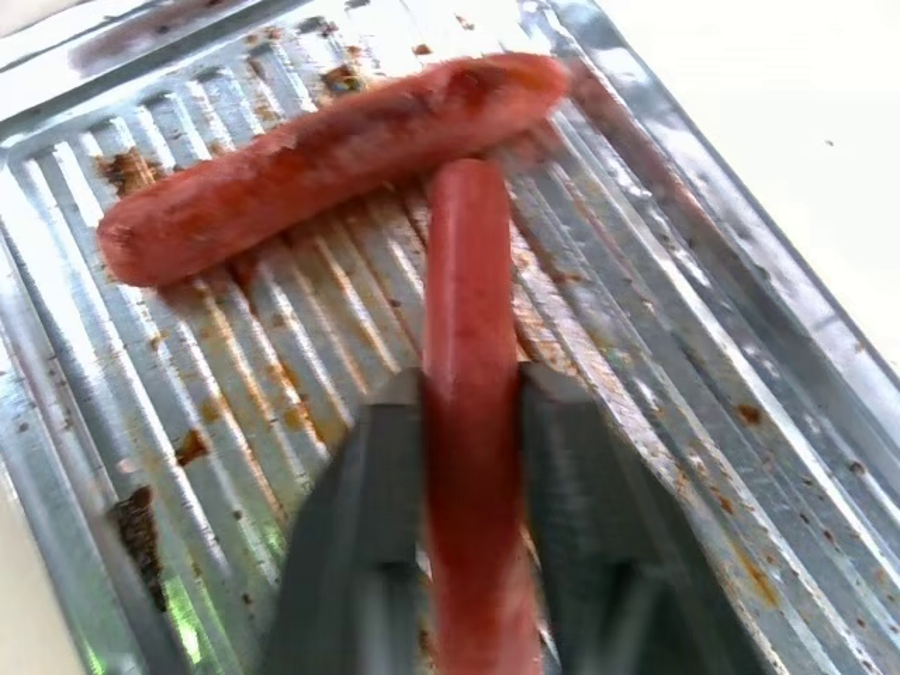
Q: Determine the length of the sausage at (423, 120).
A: 3.9 in
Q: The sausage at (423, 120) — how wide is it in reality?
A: 0.7 in
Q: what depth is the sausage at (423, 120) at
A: 4.3 in
